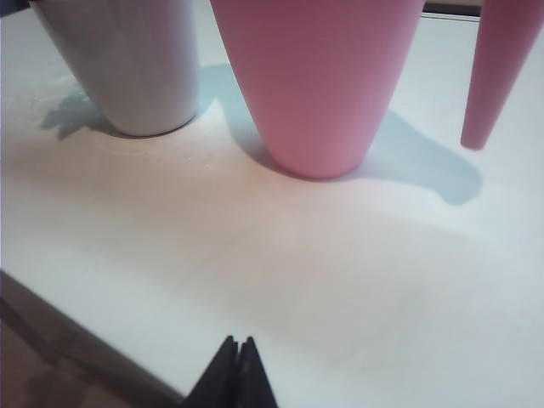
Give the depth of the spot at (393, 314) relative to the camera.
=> 202 millimetres
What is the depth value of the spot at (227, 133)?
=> 352 millimetres
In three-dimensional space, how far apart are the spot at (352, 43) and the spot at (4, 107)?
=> 428 millimetres
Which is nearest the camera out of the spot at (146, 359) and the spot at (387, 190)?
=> The spot at (146, 359)
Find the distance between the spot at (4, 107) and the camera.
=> 438 millimetres
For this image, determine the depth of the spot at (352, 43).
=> 187 millimetres
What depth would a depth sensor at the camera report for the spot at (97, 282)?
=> 239 millimetres
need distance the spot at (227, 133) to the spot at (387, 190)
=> 156 millimetres
